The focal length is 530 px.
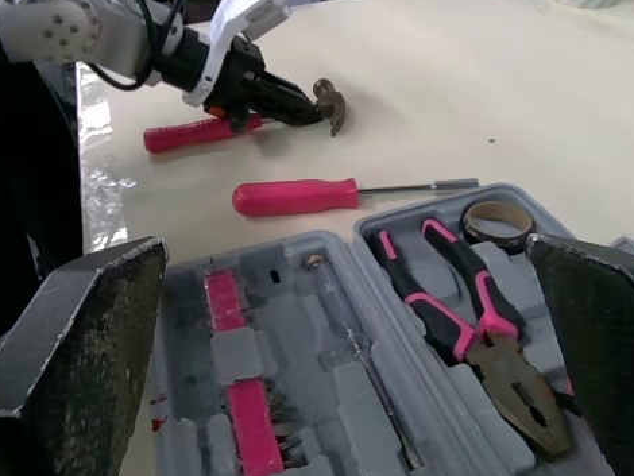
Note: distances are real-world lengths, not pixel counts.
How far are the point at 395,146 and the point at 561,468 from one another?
0.273m

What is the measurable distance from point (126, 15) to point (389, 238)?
9.63 inches

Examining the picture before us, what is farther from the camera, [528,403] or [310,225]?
[310,225]

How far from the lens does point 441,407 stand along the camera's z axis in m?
0.231

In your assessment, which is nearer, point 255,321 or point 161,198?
point 255,321

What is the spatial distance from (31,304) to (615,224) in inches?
14.05

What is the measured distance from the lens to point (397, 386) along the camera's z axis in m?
0.239

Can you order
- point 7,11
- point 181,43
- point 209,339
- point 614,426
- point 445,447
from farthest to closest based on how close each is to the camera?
point 181,43 > point 7,11 > point 209,339 > point 445,447 > point 614,426

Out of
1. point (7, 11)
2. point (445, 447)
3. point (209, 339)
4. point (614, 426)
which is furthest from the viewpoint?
point (7, 11)

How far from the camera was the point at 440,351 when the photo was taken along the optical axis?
0.848 ft

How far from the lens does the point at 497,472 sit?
0.686 ft

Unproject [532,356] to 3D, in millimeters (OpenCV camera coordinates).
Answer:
(100, 55, 253)

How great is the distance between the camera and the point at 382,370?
0.813 ft

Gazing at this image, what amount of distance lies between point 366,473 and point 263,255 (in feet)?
0.459

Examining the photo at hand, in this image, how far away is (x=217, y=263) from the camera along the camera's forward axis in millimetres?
307

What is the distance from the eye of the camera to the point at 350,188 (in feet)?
1.211

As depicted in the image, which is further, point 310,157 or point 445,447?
point 310,157

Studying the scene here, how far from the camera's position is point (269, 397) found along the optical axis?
0.241 meters

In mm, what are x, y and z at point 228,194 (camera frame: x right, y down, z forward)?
(-65, -32, 387)

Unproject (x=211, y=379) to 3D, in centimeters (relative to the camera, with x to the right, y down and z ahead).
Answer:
(-5.1, 6.8, 25.5)

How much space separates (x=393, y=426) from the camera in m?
0.228

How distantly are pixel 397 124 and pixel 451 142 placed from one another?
51 millimetres

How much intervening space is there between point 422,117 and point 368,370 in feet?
0.915
